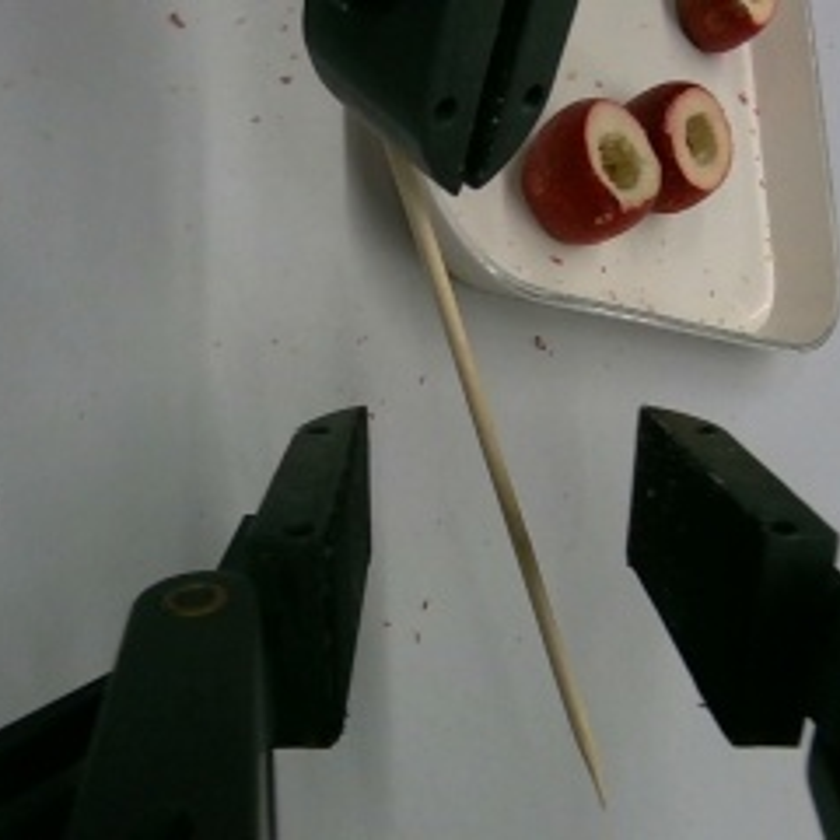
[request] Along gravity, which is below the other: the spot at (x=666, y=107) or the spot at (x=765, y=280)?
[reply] The spot at (x=765, y=280).
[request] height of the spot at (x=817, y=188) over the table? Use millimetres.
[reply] 16 millimetres.
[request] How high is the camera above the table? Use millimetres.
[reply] 127 millimetres.
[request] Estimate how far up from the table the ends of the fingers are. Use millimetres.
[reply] 40 millimetres.
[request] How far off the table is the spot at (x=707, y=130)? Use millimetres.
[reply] 21 millimetres.
